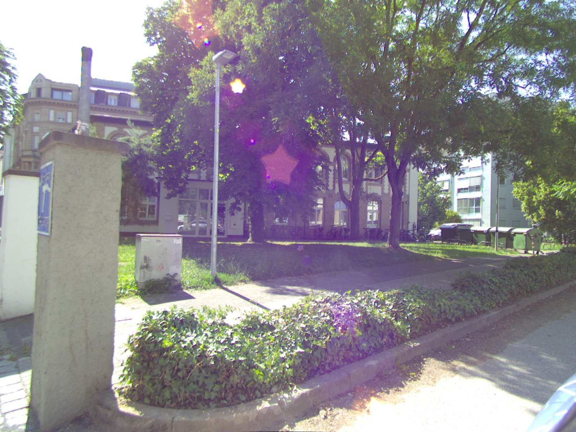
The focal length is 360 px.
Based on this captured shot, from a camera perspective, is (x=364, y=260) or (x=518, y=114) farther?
(x=364, y=260)

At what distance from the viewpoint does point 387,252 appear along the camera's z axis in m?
14.4

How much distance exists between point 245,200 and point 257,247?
275 centimetres

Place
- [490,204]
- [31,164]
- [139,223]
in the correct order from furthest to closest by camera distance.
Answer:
[490,204]
[31,164]
[139,223]

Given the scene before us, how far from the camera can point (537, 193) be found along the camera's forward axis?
36916 mm

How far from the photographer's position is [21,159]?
152 ft

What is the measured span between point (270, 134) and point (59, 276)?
690 centimetres

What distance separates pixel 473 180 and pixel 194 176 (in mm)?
44746

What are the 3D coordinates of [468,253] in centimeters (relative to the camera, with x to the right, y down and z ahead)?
(786, 158, 1568)

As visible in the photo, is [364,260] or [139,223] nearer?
[364,260]

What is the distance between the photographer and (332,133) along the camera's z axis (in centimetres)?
806

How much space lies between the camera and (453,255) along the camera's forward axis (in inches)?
576

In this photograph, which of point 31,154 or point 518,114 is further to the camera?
point 31,154

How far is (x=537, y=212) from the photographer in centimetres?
3540

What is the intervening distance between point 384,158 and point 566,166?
5.41 metres

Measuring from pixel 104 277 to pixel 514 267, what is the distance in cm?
846

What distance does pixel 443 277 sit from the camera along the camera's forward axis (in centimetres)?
887

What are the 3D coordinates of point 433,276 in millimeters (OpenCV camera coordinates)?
(3605, 1443, 8909)

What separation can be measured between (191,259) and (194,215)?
15.9 meters

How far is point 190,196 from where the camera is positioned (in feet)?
84.1

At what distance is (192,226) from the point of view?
2571 centimetres

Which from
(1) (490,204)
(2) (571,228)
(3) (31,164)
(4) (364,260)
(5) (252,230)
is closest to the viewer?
(4) (364,260)

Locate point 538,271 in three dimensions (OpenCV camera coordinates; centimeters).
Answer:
(543, 115, 783)
